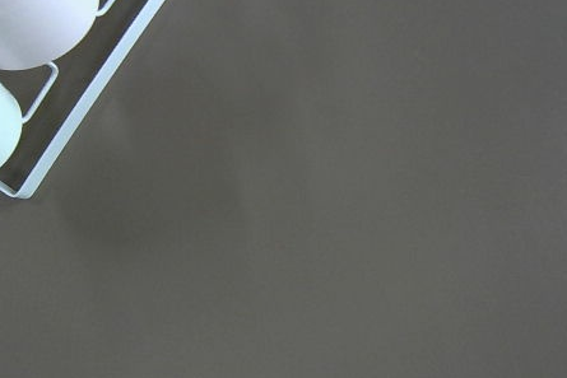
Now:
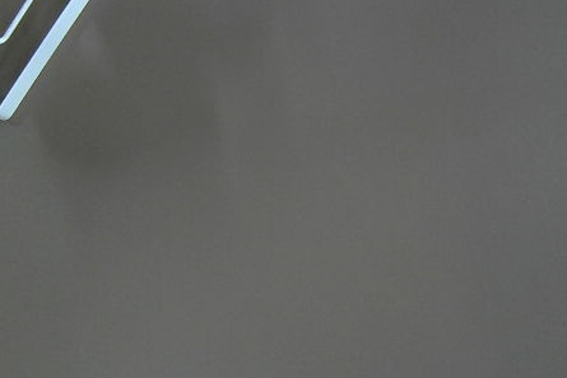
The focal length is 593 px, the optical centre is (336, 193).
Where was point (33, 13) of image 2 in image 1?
[54, 94]
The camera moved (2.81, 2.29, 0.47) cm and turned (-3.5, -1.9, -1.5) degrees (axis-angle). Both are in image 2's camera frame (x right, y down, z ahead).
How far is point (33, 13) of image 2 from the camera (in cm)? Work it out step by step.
Same point in image 1: (54, 94)
Lens distortion: small
Corrected for the turn = (54, 94) rotated by (3.5, 1.9, 1.5) degrees = (78, 51)
Shift in x = 78 - 33 = 45 px
Pixels from centre = 78 - 336 = -258 px
Depth = (focal length · move right - pixels from centre · move ahead) / shift = (593 · 2.81 - (-258) · 0.47) / 45 = (1666.33 - (-121.26)) / 45 = 1787.59 / 45 = 39.7 cm
